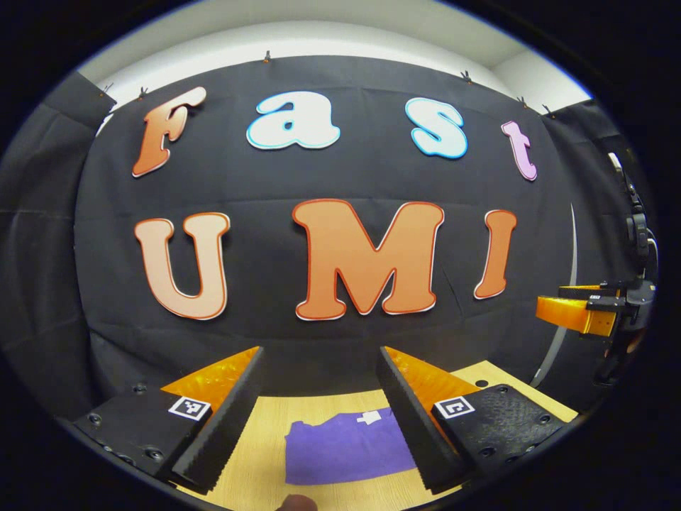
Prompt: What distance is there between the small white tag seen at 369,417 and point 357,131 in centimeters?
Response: ~93.5 cm

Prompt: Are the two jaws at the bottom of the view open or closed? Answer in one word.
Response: Open

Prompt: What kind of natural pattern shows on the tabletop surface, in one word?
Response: Woodgrain

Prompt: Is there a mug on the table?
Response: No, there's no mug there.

